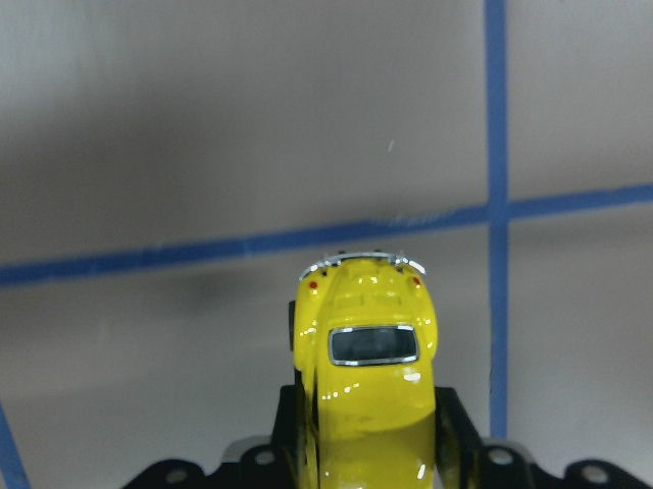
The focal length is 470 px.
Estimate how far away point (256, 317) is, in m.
0.215
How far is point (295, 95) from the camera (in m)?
0.190
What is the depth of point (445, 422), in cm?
12.8
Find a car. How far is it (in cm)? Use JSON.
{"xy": [363, 323], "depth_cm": 13.7}
